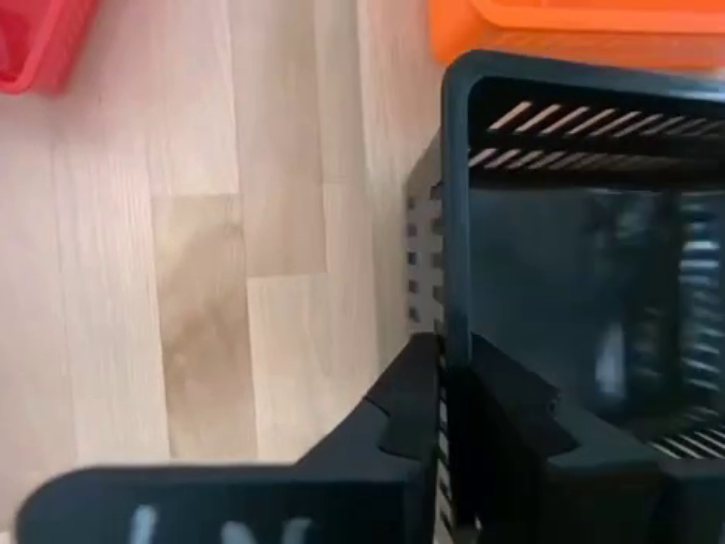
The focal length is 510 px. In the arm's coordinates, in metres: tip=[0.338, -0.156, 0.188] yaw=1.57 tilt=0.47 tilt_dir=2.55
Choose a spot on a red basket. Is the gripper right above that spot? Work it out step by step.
Red basket: pixel (5, 41)
Where the gripper would land: (318, 320)
Offset right in the picture ~ -0.159 m
Offset up in the picture ~ 0.141 m
Picture right, in the arm's axes = (cos(yaw), sin(yaw)) = (cos(1.57), sin(1.57)) = (0.001, 1.000)
Picture up, in the arm's axes = (-sin(yaw), cos(yaw)) = (-1.000, 0.001)
Move = offset right * picture right + offset up * picture up = -0.159 * (0.001, 1.000) + 0.141 * (-1.000, 0.001) = (-0.141, -0.159) m
Target = tip + move = (0.338, -0.156) + (-0.141, -0.159) = (0.197, -0.315) m
Distance to move = sqrt((-0.141)**2 + (-0.159)**2) = 0.213 m
Lined up (within 0.02 m)? 0.213 >= 0.02, so no
